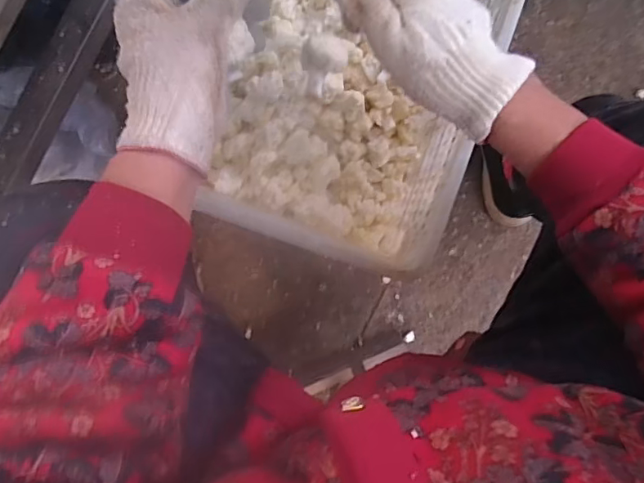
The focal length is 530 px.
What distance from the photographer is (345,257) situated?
23.17 inches

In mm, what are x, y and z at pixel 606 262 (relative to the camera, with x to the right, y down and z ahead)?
(171, 11, 317)

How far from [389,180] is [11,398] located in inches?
22.73

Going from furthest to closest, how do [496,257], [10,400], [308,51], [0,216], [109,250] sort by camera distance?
[496,257], [308,51], [0,216], [109,250], [10,400]

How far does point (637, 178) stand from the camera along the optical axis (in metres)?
0.30

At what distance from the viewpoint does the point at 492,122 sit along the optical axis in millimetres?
315

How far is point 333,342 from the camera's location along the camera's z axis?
870 millimetres

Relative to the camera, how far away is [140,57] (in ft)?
1.04

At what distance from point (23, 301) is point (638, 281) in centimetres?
34.7

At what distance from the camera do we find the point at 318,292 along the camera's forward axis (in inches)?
33.82

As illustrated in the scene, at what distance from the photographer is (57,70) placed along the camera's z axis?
0.60m

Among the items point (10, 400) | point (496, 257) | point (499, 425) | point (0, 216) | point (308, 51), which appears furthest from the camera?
point (496, 257)

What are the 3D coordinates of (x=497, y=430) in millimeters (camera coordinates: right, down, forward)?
(74, 78, 235)

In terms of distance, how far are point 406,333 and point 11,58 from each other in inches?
27.90

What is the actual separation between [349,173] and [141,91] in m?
0.45

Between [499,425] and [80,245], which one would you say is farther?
[80,245]

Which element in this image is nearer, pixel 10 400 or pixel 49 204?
pixel 10 400

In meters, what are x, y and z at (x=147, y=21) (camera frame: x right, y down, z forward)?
(-0.108, -0.137, 0.316)

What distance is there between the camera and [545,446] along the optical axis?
22.4 cm

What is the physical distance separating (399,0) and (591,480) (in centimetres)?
26.2

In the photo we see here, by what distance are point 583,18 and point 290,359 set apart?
29.39 inches

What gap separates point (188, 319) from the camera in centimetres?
33.0

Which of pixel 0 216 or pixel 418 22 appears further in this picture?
pixel 0 216
